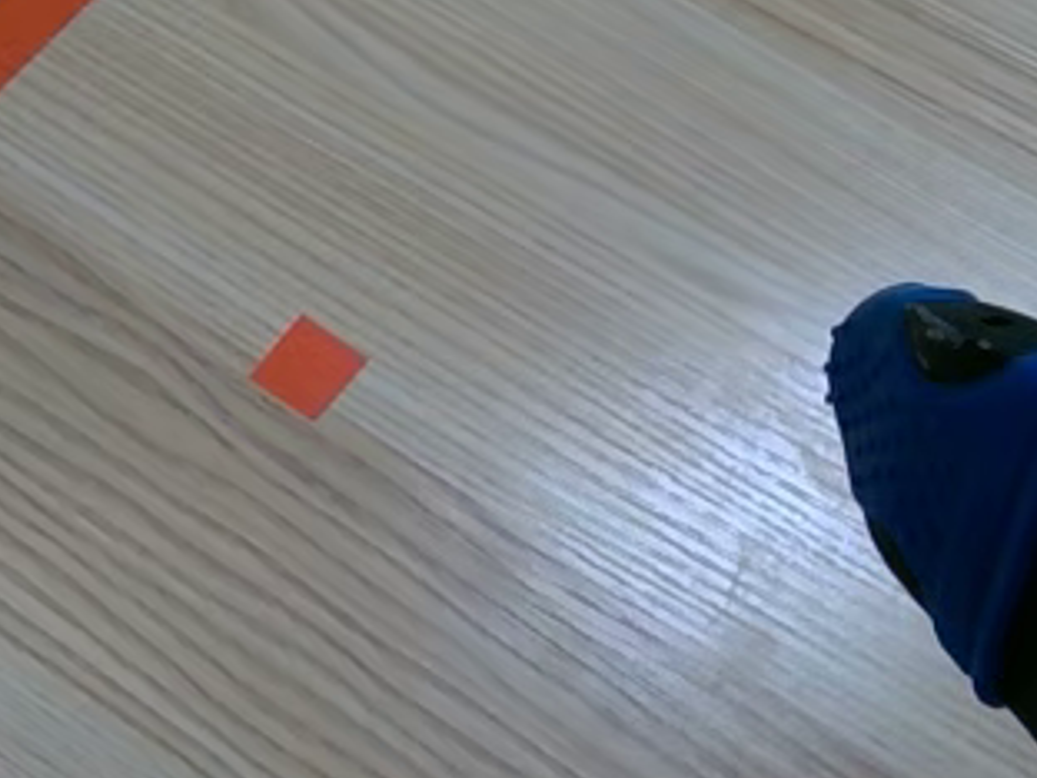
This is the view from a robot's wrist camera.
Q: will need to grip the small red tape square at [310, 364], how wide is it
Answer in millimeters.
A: 20 millimeters.
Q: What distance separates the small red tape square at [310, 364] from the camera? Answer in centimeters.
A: 30.5 centimeters.
